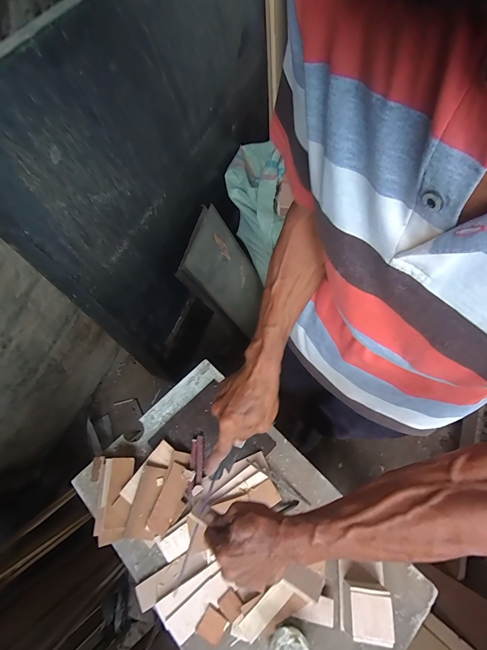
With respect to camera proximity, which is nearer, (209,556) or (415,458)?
(209,556)

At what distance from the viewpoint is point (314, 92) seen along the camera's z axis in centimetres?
20.9

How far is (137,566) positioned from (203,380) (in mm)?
339

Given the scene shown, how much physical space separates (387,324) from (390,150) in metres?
0.149

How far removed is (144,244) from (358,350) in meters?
0.573

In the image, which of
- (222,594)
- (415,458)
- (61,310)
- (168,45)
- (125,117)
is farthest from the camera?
(415,458)

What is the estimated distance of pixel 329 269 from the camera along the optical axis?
0.997 ft

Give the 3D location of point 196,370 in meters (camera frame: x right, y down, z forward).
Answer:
(-0.104, 0.099, 0.659)

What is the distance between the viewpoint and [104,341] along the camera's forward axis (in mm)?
1144

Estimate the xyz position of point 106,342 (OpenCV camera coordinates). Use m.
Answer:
(-0.531, 0.069, 1.152)

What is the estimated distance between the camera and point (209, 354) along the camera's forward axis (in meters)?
1.278

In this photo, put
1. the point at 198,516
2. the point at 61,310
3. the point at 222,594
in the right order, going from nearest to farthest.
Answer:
the point at 198,516, the point at 222,594, the point at 61,310

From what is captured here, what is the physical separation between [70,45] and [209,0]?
19.68 inches

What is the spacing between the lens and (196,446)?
1.904 ft

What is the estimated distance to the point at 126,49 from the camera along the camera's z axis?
58.4 cm

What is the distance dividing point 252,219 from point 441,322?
0.782 metres

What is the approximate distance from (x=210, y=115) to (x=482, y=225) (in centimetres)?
91.4

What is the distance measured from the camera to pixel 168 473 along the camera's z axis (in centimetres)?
55.0

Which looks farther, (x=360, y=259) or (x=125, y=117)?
(x=125, y=117)

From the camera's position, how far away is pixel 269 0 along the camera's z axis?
93.1cm

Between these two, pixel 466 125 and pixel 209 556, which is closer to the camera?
pixel 466 125

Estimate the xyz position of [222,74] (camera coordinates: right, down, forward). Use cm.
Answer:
(-6.1, -72.4, 86.1)

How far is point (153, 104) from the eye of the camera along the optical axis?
0.676 metres
